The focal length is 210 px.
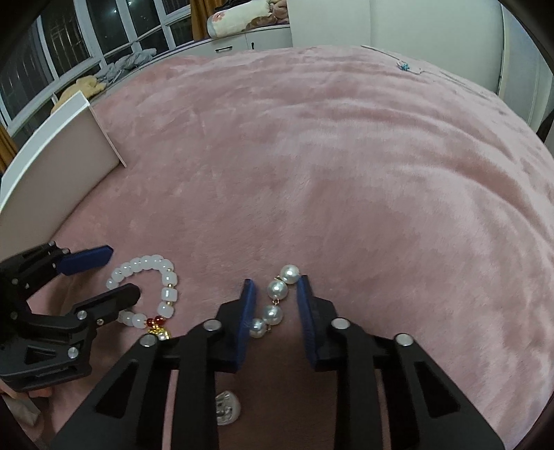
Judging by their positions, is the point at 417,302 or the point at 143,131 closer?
the point at 417,302

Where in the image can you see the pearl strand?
(275, 301)

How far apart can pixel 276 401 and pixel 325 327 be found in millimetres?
50

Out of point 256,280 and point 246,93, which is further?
point 246,93

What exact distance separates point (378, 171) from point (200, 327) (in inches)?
5.90

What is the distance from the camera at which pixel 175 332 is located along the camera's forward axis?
0.10m

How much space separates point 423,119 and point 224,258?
24.0 cm

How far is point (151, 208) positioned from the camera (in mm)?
154

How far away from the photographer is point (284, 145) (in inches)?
6.73

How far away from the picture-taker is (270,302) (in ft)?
0.36

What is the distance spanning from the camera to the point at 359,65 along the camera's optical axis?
0.26 metres

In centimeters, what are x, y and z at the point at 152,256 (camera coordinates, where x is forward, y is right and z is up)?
(13.0, -8.7, -1.9)

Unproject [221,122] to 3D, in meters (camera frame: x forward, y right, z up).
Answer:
(0.207, -0.061, 0.118)

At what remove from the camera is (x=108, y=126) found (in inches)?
10.20

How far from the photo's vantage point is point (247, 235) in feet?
0.43

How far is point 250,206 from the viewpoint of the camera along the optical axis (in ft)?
0.46

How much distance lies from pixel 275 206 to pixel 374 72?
0.29 meters
